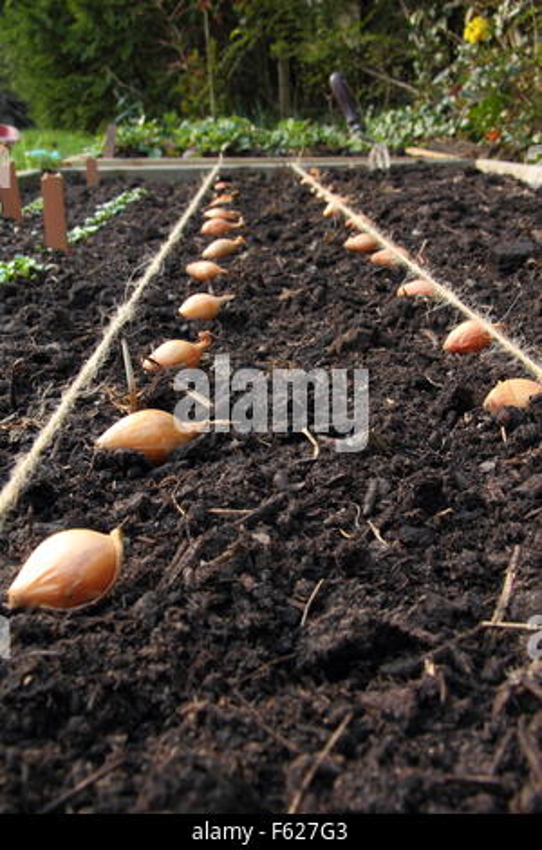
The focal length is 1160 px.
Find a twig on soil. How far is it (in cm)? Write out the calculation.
Pixel: (317, 764)
Edge pixels: (288, 812), (351, 711)
Apparent size = sqrt((351 - 288)^2 + (812 - 711)^2) = 119 px
True size: about 3.5 cm
Depth = focal length * true size / apparent size = 1160 * 3.5 / 119 = 34.1 cm
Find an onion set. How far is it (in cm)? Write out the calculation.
Pixel: (69, 570)
Edge pixels: (8, 599), (121, 545)
Apparent size = sqrt((121 - 8)^2 + (599 - 545)^2) = 125 px
True size: about 4.2 cm
Depth = focal length * true size / apparent size = 1160 * 4.2 / 125 = 39.0 cm
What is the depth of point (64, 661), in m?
0.368
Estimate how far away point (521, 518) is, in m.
0.407
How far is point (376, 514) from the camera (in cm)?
41.1
